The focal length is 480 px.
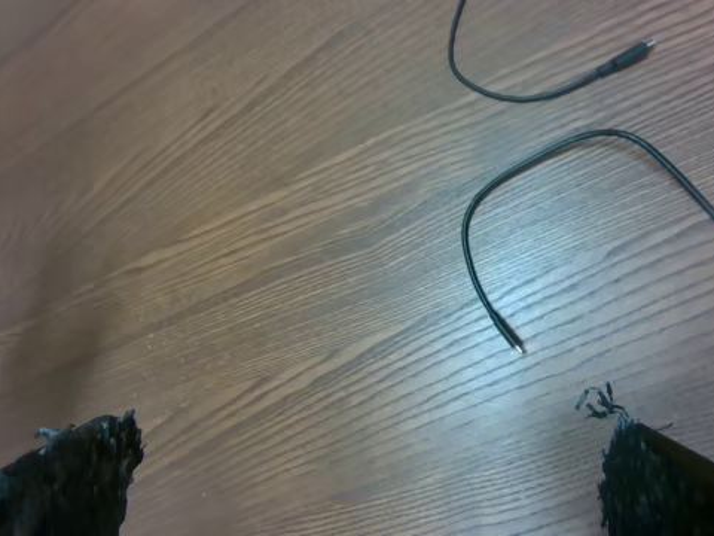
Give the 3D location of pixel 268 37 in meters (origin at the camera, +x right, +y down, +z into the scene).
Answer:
(-0.089, -0.233, 0.490)

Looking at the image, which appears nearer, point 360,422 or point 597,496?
point 597,496

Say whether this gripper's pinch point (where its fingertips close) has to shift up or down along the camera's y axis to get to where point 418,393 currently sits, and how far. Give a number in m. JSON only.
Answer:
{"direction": "down", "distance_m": 0.064}

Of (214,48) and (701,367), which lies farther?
(214,48)

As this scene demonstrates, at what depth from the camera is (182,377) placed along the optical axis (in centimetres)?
47.2

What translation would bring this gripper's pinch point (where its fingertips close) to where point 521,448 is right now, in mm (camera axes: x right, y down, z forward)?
(114, 94, 244)

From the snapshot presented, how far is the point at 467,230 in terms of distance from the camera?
37.7cm

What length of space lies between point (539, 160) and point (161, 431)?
0.42 meters

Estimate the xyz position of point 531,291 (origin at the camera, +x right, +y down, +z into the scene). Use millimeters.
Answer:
(129, 17, 352)

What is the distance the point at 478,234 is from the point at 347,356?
0.15 m

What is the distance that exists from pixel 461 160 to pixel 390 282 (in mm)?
115

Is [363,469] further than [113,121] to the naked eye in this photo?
No

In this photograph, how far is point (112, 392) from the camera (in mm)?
507

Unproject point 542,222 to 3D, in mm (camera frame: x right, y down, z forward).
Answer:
(139, -34, 355)

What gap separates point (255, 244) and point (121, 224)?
182 millimetres

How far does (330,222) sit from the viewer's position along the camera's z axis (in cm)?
43.0

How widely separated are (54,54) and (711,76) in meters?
0.73

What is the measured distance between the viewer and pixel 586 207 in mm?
344

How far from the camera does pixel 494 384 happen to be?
35.3 cm

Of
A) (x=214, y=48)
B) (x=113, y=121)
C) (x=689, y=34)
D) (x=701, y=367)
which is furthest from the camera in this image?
(x=113, y=121)

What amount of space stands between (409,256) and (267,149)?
18.4 cm

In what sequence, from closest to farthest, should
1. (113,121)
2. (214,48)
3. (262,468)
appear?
(262,468) < (214,48) < (113,121)

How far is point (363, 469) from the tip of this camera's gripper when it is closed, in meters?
0.32

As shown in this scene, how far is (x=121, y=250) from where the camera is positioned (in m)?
0.53

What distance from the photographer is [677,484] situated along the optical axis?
0.238ft

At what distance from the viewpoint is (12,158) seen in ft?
2.09

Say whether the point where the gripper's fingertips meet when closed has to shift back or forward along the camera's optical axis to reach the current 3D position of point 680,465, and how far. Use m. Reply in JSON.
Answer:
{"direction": "back", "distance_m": 0.022}
